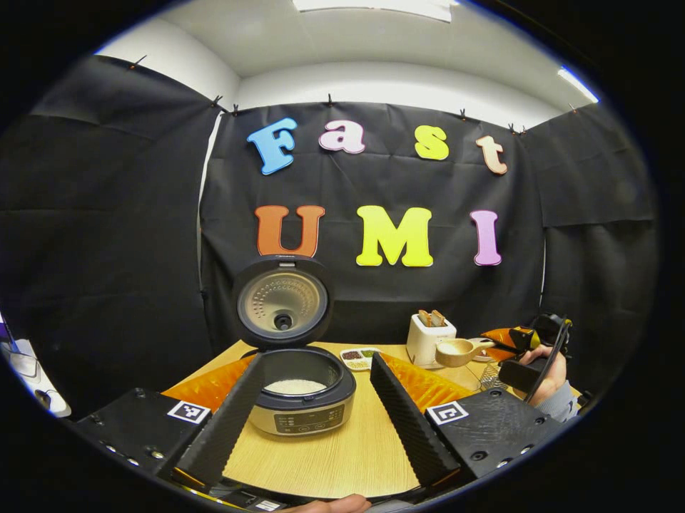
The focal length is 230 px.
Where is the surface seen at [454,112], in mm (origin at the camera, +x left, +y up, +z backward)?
(-665, 943, -942)

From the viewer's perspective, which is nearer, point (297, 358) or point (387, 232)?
point (297, 358)

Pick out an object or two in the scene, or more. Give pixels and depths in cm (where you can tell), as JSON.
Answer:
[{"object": "wooden table", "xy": [328, 456]}, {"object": "toaster", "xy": [429, 339], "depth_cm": 57.8}]

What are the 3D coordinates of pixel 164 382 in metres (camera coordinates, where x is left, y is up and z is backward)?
(0.776, -0.642, -0.618)

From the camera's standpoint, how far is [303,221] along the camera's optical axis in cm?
92.7

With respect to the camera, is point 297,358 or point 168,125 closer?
point 297,358

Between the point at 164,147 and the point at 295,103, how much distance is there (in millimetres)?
690

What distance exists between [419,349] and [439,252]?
1.600ft

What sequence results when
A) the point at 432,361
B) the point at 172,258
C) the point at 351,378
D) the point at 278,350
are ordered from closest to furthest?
the point at 351,378, the point at 278,350, the point at 432,361, the point at 172,258

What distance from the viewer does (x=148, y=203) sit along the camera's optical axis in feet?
2.053

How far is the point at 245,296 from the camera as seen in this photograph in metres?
0.417

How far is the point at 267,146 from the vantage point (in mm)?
918

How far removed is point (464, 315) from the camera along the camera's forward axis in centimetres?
88.5

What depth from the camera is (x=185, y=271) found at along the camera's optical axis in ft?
2.688

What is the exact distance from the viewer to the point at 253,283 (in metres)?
0.414

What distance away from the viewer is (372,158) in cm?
90.8

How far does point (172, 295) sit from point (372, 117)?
4.275ft

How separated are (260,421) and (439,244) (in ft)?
3.037
